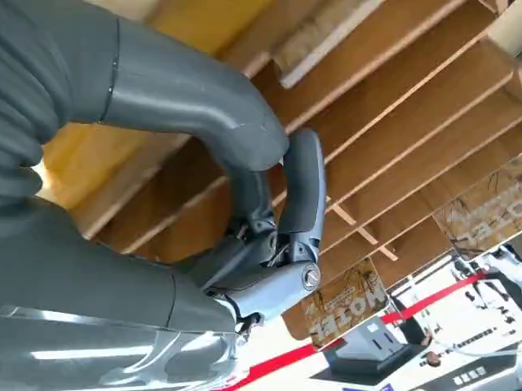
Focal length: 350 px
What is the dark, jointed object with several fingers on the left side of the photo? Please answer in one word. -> Hand
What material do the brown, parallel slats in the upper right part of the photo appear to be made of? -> The slats appear to be made of wood.
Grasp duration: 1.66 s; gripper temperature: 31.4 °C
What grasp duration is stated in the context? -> The stated grasp duration is 1.66 s.
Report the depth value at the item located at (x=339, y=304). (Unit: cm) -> 21.7
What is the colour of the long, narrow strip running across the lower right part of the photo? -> The long, narrow strip is red.
